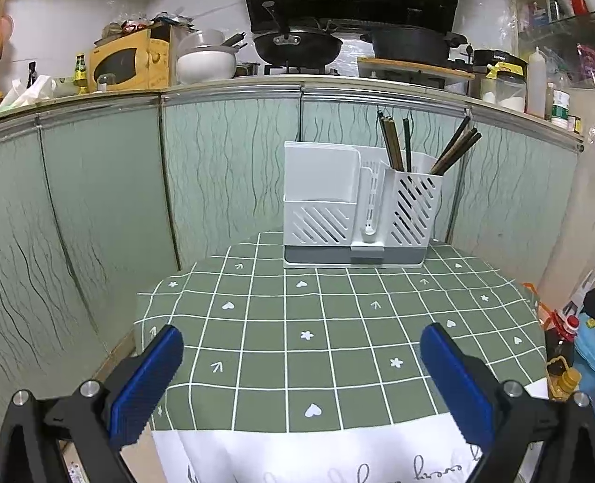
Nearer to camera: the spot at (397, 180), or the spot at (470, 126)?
The spot at (397, 180)

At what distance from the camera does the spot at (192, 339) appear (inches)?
11.9 inches

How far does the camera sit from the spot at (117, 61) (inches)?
33.2 inches

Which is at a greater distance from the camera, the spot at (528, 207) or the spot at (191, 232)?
The spot at (191, 232)

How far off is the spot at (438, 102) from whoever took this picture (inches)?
24.3 inches

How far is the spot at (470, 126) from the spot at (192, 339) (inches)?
30.3 inches

